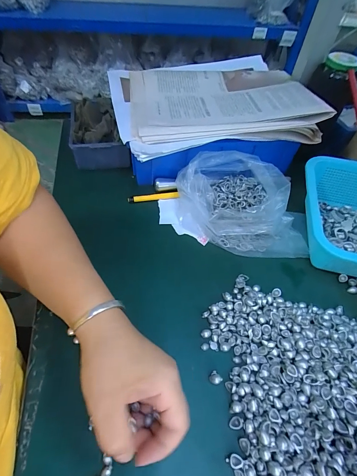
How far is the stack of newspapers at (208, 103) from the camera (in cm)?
43.4
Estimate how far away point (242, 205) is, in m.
0.36
